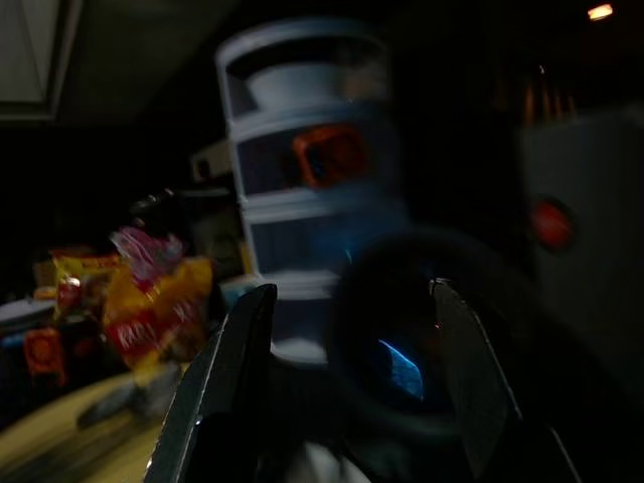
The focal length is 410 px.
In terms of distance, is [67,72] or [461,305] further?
[67,72]

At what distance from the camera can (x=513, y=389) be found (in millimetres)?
70

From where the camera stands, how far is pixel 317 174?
494 millimetres

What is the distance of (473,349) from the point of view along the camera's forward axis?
0.277 ft

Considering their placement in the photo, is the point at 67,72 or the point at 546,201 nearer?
the point at 546,201

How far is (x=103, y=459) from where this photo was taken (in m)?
0.312

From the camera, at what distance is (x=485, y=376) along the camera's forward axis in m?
0.078

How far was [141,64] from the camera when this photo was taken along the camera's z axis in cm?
95.6

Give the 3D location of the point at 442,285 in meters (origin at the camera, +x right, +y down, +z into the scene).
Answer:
(0.032, 0.013, 0.107)

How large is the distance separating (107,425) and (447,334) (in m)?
0.362

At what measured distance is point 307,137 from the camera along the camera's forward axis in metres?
0.485

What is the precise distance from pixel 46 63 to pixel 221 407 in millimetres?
1165

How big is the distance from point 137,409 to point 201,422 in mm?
360

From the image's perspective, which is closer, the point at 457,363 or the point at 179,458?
the point at 179,458

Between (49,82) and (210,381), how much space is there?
1238 mm

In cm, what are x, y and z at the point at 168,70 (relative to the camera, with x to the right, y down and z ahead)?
(-37.0, -40.1, 98.4)

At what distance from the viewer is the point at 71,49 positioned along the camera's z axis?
884mm

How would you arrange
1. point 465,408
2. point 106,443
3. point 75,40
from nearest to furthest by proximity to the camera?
point 465,408 → point 106,443 → point 75,40

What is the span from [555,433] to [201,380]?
0.193 ft

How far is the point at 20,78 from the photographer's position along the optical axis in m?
1.031

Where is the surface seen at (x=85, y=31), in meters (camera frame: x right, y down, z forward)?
(-0.482, -0.418, 0.829)

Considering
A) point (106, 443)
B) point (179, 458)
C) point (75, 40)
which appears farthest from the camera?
point (75, 40)

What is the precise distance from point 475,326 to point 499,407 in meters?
0.018
